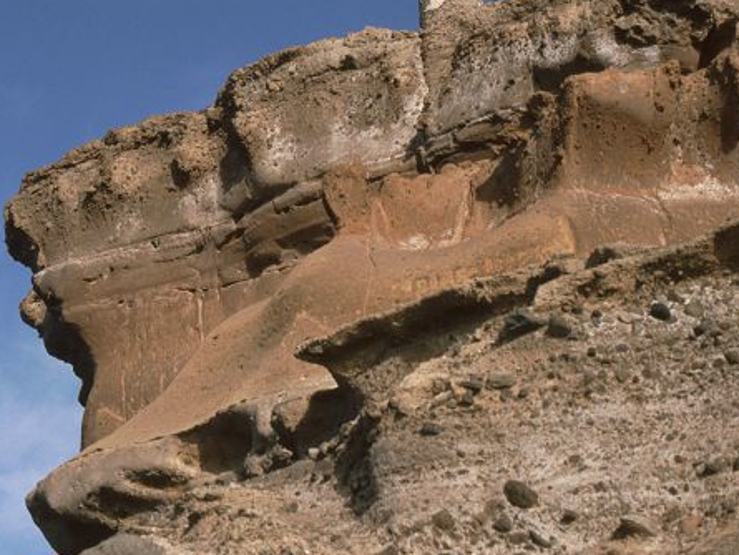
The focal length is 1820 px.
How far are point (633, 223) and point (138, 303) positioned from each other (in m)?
6.20

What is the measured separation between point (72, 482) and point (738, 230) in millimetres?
7137

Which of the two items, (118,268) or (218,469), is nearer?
(218,469)

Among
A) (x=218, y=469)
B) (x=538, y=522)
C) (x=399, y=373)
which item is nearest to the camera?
(x=538, y=522)

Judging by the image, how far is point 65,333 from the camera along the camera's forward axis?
63.3 feet

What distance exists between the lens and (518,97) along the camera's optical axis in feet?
55.4

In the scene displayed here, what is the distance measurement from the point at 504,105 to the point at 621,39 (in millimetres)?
1381

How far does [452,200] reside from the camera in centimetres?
1681

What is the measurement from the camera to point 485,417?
11.2 m

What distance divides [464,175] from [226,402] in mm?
3098

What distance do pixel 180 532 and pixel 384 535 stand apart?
1347mm

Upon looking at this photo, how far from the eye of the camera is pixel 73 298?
62.8 feet

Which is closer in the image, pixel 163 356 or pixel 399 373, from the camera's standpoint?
pixel 399 373

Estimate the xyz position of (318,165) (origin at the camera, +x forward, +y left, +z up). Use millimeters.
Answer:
(17889, 505, 1100)

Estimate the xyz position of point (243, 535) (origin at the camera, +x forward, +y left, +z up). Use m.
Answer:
(10.66, 0.74, -1.52)

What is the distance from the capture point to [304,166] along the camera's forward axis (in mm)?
17981

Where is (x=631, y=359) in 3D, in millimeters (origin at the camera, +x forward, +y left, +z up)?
(11125, -1599, -501)

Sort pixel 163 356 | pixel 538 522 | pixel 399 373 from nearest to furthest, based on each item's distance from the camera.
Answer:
1. pixel 538 522
2. pixel 399 373
3. pixel 163 356

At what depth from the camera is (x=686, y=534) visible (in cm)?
994

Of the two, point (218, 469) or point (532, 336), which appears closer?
point (532, 336)

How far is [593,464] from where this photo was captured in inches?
418

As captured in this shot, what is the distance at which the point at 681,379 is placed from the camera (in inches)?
428

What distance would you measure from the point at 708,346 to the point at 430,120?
6922 mm
